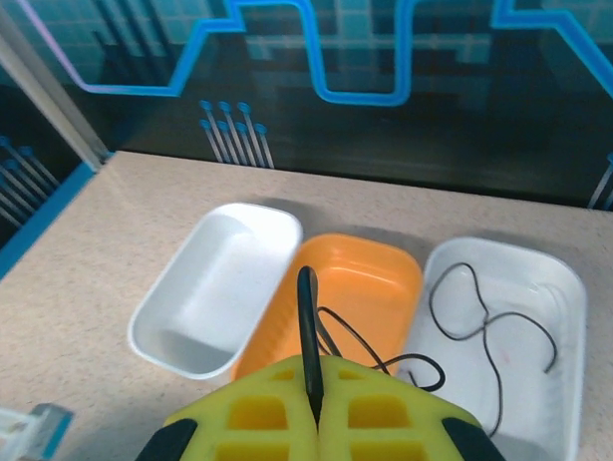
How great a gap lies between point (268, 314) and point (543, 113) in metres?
0.410

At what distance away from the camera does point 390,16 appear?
0.442m

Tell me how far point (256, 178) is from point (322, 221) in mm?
166

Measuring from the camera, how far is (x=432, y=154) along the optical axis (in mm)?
570

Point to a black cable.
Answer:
[309, 316]

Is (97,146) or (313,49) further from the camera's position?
(97,146)

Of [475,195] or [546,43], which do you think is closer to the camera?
[546,43]

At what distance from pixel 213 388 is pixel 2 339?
359 millimetres

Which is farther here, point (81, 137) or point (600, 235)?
point (81, 137)

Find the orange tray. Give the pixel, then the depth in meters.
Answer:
(361,277), 0.527 meters

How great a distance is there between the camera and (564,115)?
1.501 feet

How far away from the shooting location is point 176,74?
2.039ft

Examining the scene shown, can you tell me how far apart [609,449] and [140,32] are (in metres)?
0.772

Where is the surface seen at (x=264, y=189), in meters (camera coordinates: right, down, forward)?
(-0.072, -0.072, 0.680)

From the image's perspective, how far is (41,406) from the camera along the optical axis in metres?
0.320

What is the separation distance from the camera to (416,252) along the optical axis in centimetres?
54.4

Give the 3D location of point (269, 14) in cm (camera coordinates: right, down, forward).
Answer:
(-4.7, -27.3, 49.2)

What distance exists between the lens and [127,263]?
2.072 feet

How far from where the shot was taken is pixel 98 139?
0.838 m
